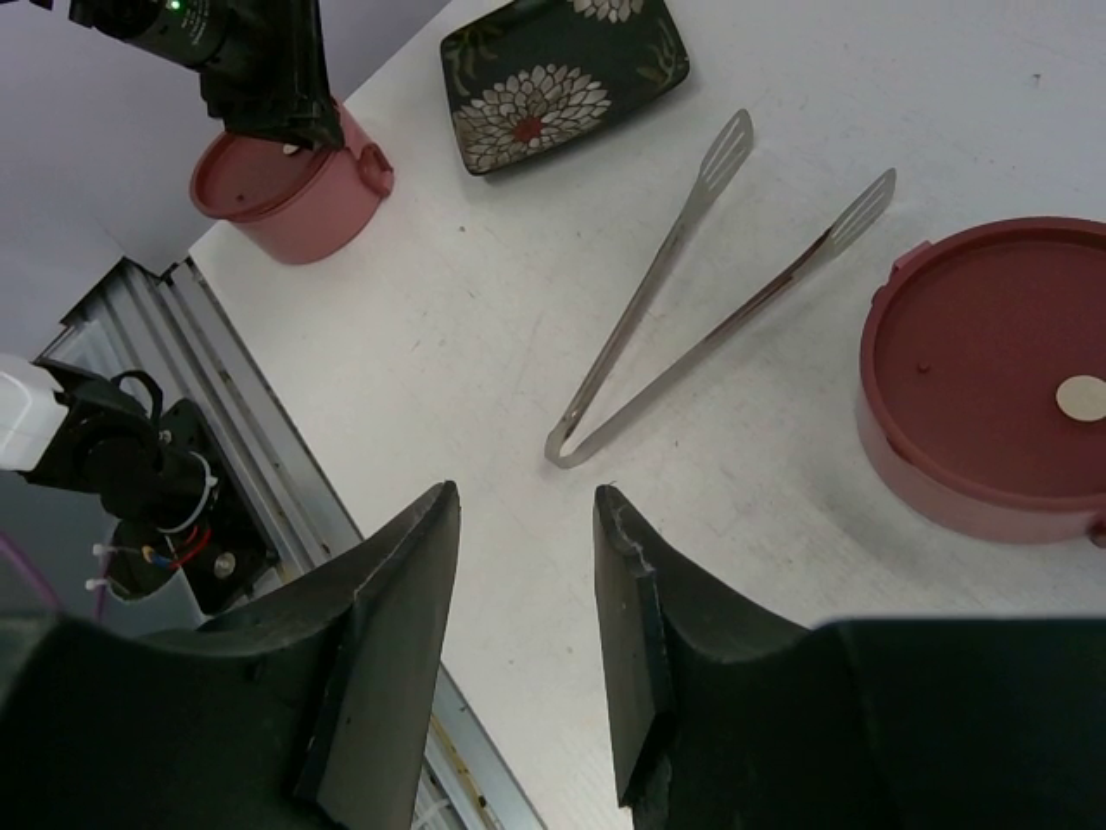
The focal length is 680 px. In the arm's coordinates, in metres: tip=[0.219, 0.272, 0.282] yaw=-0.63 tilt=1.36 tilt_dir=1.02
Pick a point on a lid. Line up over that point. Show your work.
Lid: pixel (989, 319)
Where the gripper would land: (711, 654)
Offset right in the picture ≈ 0.157 m
Offset up in the picture ≈ 0.139 m
Picture right, in the arm's axes = (cos(yaw), sin(yaw)) = (cos(-0.63), sin(-0.63)) = (0.808, -0.589)
Picture up, in the arm's axes = (-sin(yaw), cos(yaw)) = (0.589, 0.808)
Move = offset right × picture right + offset up × picture up = 0.157 × (0.808, -0.589) + 0.139 × (0.589, 0.808) = (0.209, 0.020) m
Target = tip + move = (0.219, 0.272) + (0.209, 0.020) = (0.428, 0.292) m
Length of the move = √(0.209² + 0.020²) = 0.210 m
Already lined up (within 0.02 m)? 0.210 ≥ 0.02, so no
